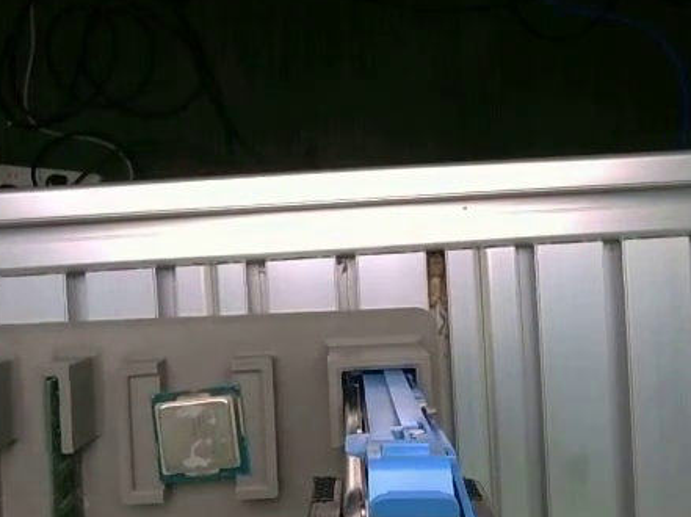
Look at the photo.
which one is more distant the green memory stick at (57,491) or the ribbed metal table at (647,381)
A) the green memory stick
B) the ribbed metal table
B)
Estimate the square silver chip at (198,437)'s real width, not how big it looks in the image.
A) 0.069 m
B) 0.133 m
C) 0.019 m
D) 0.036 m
D)
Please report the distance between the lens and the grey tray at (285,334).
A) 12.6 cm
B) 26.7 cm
B)
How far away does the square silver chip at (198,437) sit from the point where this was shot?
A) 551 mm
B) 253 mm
B)
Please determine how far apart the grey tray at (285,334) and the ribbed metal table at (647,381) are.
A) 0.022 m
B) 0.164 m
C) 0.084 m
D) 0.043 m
B)
